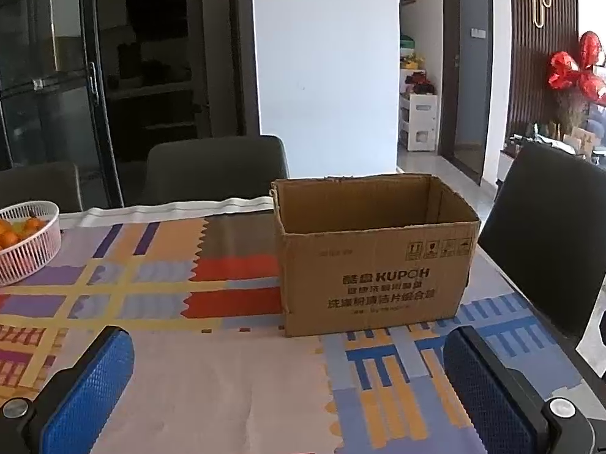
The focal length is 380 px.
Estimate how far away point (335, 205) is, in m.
0.527
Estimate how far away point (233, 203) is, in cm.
83.4
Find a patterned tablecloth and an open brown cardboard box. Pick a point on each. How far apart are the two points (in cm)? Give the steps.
Patterned tablecloth: pixel (201, 394), depth: about 37.5 cm
Open brown cardboard box: pixel (373, 259), depth: about 40.0 cm
Difference across the image: about 23.8 cm
Depth difference = 40.0 - 37.5 = 2.5 cm
Distance = sqrt(difference across the image^2 + depth difference^2) = sqrt(23.8^2 + 2.5^2) = 23.9 cm
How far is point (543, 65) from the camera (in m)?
2.090
